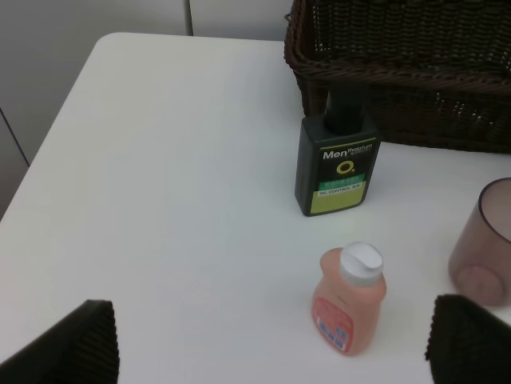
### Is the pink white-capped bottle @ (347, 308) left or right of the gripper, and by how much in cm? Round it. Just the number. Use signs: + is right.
+7

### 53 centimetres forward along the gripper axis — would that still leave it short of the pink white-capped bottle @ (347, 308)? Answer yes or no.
no

